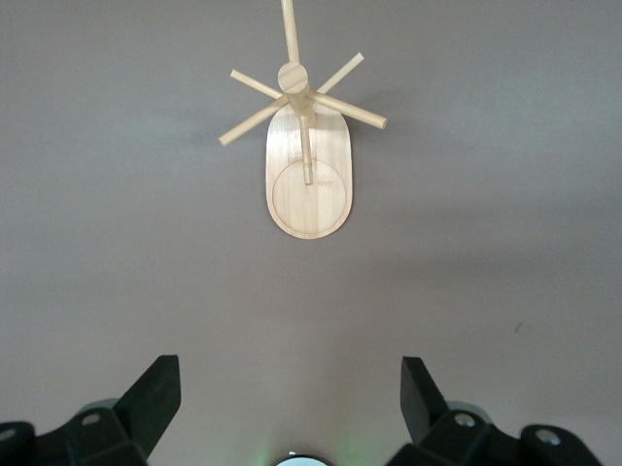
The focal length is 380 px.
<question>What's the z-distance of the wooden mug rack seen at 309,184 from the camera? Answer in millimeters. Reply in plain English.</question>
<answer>I'd say 421 millimetres.</answer>
